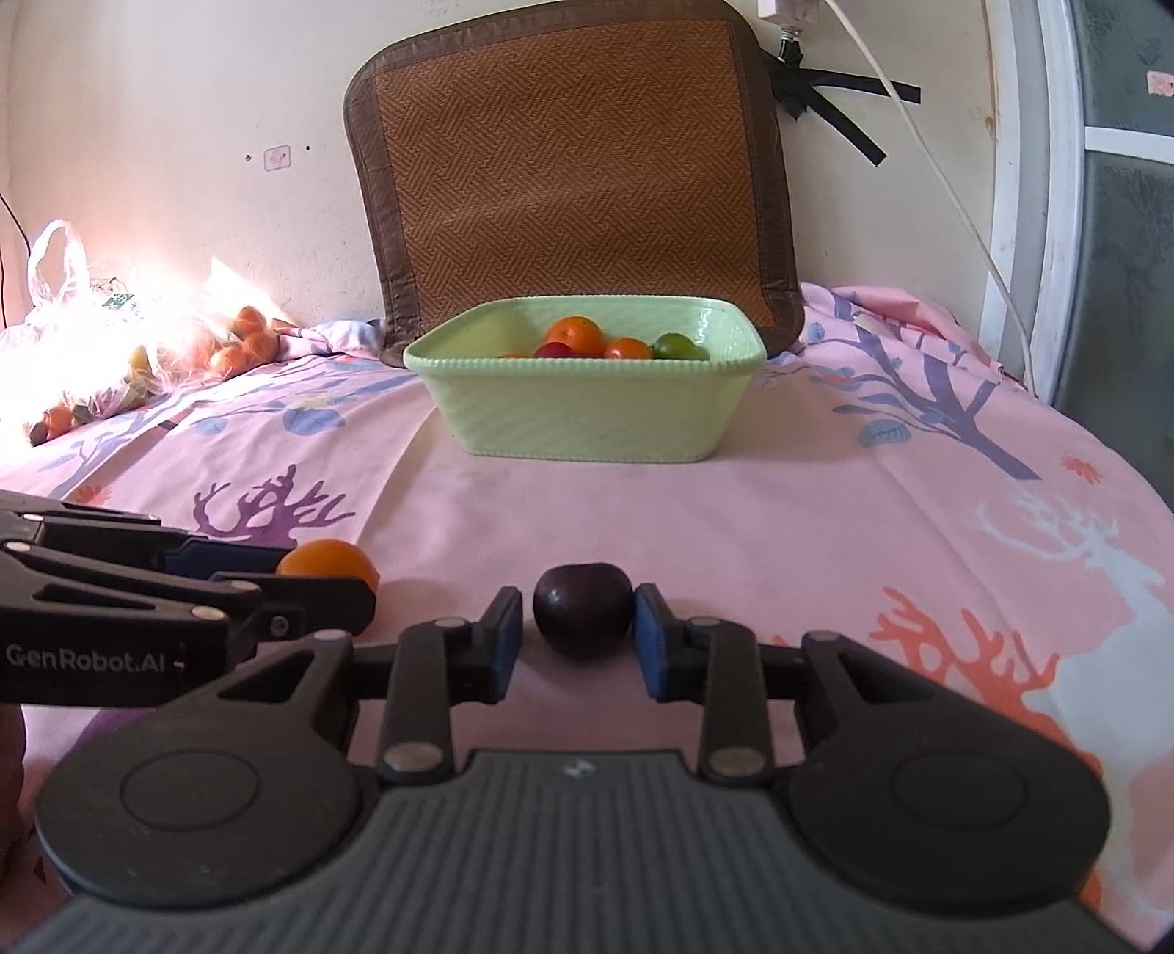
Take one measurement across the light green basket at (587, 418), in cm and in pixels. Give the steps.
True span ≈ 14.7 cm
Edge pixels: (419, 374), (750, 381)
Span in the image = √((750 − 419)² + (381 − 374)²) = 331 px
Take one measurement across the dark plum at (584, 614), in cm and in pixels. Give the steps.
True span ≈ 2.7 cm
Edge pixels: (584, 563), (584, 658)
Span in the image = 658 − 563 = 95 px
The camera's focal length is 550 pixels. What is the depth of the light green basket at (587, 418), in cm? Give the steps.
Distance from the camera = focal length × true span ÷ span in the image = 550 × 14.7 ÷ 331 = 24.4 cm
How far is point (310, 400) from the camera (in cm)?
36.4
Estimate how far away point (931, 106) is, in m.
0.368
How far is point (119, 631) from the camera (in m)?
0.072
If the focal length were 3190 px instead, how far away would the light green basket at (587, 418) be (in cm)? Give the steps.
Distance from the camera = focal length × true span ÷ span in the image = 3190 × 14.7 ÷ 331 = 141.7 cm
